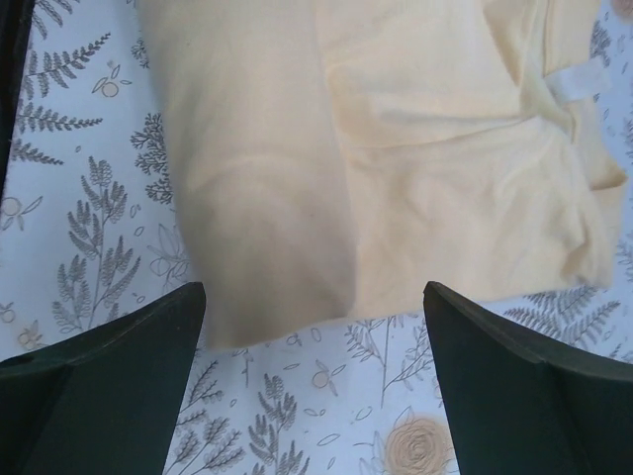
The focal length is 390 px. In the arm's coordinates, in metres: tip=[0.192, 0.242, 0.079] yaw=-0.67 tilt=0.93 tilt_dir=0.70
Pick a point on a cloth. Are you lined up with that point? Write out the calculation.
Cloth: pixel (396, 148)
Going straight down, the gripper lands at: (292, 283)
Gap right in the picture ≈ 0.058 m
Gap up in the picture ≈ 0.072 m
Picture right, in the arm's axes = (cos(yaw), sin(yaw)) = (cos(-0.67), sin(-0.67)) = (0.784, -0.621)
Picture up, in the arm's axes = (-sin(yaw), cos(yaw)) = (0.621, 0.784)
Move = gap right × picture right + gap up × picture up = 0.058 × (0.784, -0.621) + 0.072 × (0.621, 0.784) = (0.090, 0.020) m
New position = tip + move = (0.192, 0.242) + (0.090, 0.020) = (0.282, 0.262) m
Length of the move = √(0.090² + 0.020²) = 0.092 m
Lined up (within 0.02 m)? 0.092 ≥ 0.02, so no
